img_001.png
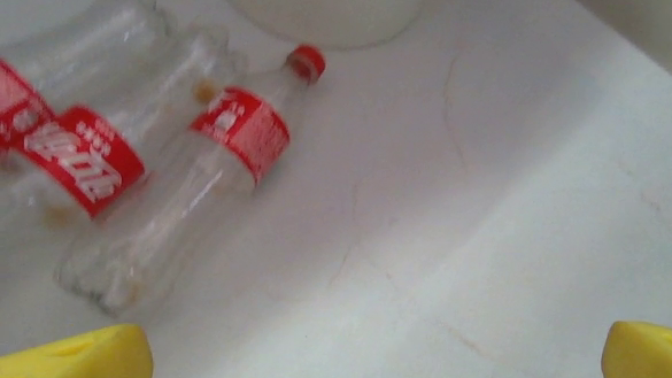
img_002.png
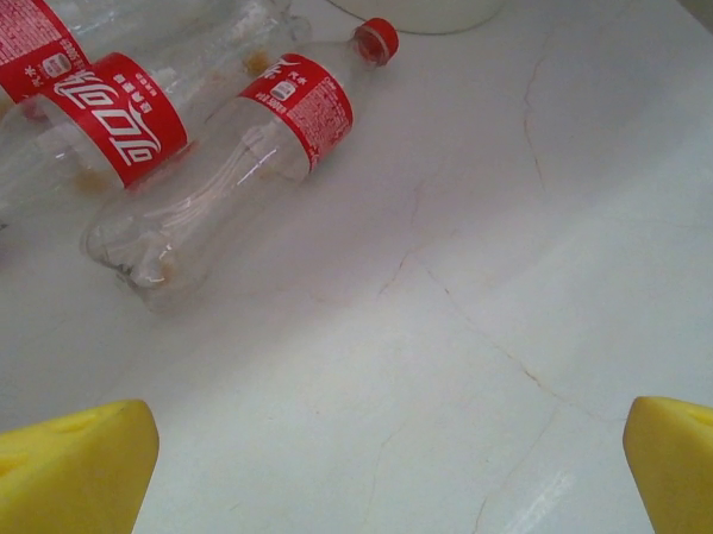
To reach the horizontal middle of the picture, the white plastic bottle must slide right.
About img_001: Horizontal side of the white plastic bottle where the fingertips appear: right
